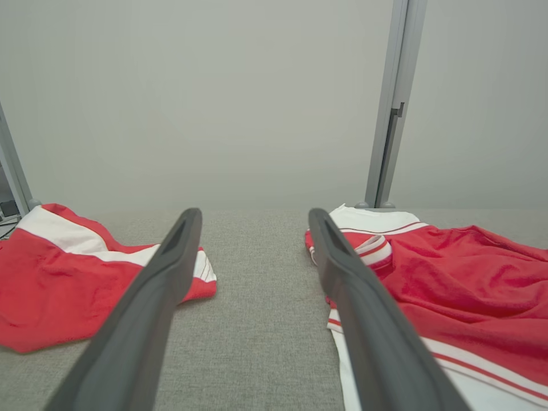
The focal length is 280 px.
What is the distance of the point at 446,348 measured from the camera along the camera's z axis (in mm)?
220

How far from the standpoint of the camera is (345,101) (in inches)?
25.75

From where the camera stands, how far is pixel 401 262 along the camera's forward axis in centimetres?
25.1

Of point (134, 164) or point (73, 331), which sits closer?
point (73, 331)

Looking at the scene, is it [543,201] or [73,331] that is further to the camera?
[543,201]

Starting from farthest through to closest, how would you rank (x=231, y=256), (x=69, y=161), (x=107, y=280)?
(x=69, y=161) > (x=231, y=256) > (x=107, y=280)

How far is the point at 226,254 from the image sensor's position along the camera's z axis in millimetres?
344

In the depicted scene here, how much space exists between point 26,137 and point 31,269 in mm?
658

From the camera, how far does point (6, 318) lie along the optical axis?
22.7 cm

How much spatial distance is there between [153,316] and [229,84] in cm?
65.8

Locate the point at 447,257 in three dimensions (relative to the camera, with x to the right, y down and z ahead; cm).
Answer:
(19.1, 5.7, 31.2)

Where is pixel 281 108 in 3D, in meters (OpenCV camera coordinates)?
(0.019, -0.233, 0.664)

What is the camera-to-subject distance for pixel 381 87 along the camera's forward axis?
64.0 cm

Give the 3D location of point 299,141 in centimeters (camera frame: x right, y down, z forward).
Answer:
(6.5, -16.0, 69.8)

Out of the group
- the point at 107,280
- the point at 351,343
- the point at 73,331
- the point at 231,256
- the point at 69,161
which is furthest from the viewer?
the point at 69,161

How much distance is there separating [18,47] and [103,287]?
2.374 ft

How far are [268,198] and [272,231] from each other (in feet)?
1.228

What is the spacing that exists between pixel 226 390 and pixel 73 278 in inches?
7.06

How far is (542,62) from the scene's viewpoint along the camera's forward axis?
0.604 metres

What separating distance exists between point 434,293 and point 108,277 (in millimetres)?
299

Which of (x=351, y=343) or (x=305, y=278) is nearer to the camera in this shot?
(x=351, y=343)

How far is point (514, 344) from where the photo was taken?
21.0 centimetres

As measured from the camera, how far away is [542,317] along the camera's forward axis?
0.229m
